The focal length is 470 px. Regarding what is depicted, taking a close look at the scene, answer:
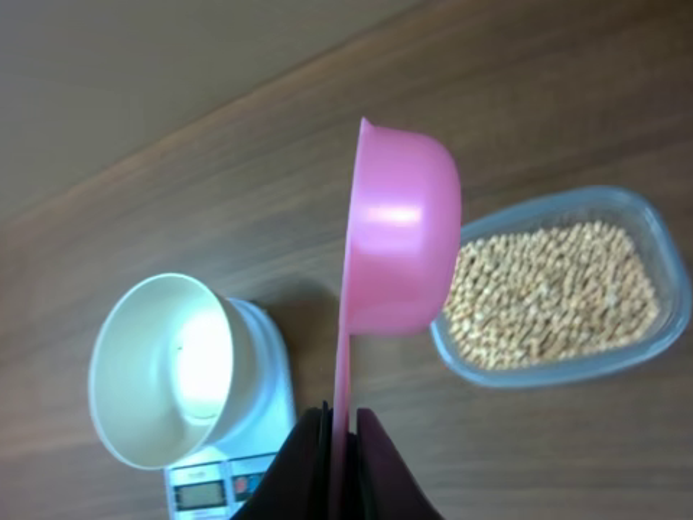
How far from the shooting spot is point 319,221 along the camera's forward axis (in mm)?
493

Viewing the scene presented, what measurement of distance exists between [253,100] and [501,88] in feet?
0.981

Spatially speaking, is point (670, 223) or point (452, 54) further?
point (452, 54)

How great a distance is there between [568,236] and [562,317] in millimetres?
61

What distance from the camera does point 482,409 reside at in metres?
0.378

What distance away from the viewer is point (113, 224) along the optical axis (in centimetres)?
64.0

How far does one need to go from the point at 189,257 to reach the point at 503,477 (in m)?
0.406

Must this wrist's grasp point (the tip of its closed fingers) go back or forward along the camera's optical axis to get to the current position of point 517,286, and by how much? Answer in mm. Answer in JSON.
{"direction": "forward", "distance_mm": 243}

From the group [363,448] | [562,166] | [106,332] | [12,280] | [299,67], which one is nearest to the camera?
[363,448]

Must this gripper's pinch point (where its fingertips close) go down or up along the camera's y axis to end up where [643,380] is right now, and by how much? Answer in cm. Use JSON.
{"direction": "down", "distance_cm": 5.2}

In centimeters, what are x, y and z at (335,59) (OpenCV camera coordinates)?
(-1.3, -23.1, 53.9)

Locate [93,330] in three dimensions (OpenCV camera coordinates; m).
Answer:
(-0.332, 0.092, 0.607)

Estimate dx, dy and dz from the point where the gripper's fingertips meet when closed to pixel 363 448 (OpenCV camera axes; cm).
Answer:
(0.4, -0.5, -2.1)

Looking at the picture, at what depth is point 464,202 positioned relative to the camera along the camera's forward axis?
429 millimetres

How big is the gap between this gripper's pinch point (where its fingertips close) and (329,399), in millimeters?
355

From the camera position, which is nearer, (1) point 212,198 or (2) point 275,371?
(2) point 275,371

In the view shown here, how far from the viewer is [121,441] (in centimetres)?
41.3

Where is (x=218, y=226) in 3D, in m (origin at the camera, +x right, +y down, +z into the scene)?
(-0.152, -0.040, 0.554)

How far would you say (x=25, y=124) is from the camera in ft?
1.878

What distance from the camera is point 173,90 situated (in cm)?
56.3

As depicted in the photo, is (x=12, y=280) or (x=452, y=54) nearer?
(x=452, y=54)

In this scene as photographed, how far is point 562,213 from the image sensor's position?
0.331 metres

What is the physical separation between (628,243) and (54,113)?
62.6cm

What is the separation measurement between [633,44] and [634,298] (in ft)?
0.755

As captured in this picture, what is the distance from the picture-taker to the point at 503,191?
41.6 cm

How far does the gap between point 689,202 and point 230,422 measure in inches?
15.71

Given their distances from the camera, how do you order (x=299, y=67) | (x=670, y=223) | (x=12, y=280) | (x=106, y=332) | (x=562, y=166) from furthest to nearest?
1. (x=12, y=280)
2. (x=299, y=67)
3. (x=106, y=332)
4. (x=562, y=166)
5. (x=670, y=223)
